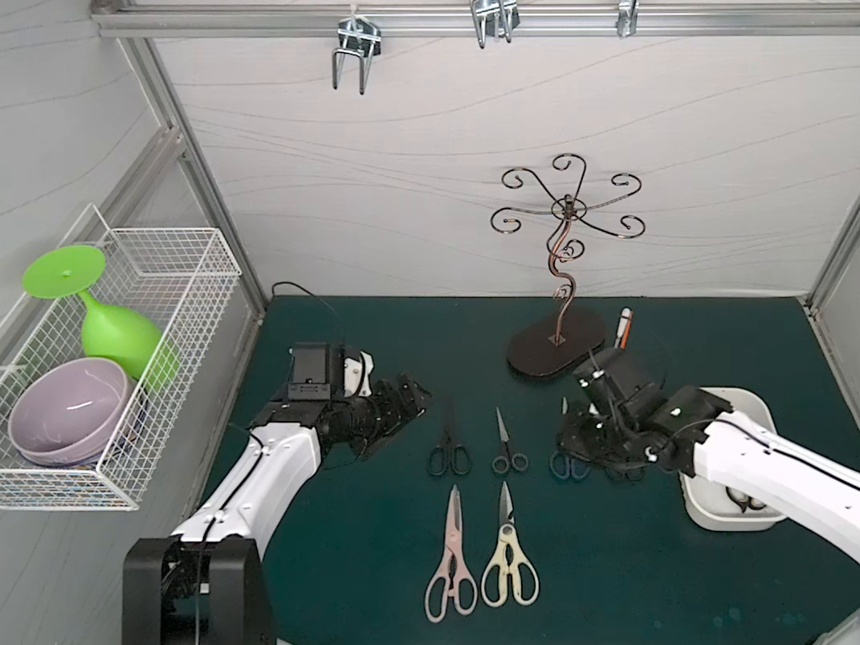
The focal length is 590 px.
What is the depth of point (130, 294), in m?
0.803
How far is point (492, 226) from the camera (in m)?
0.891
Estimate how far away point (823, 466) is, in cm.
50.7
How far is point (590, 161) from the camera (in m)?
0.981
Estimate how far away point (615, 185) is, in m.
0.947
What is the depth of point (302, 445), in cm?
59.7
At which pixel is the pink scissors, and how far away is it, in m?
(457, 582), 0.864 m
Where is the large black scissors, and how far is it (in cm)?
(451, 455), 99.7 cm
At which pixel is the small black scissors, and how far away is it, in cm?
(520, 462), 99.4 cm
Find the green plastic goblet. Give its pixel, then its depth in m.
(151, 358), 0.627 m
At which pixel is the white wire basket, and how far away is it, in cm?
(88, 381), 62.2 cm
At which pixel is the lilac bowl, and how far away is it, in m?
(80, 405), 0.646 m
